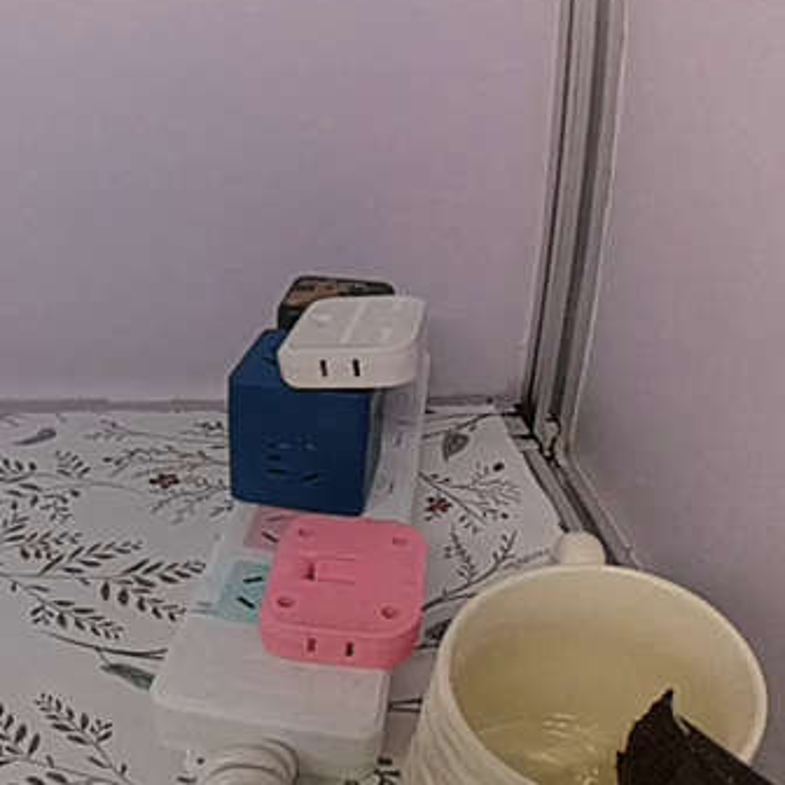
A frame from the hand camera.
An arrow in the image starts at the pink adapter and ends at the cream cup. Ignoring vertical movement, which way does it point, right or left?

right

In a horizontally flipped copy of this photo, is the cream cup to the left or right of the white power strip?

left

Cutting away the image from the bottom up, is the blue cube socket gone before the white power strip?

no

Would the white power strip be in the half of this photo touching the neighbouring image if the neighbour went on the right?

no

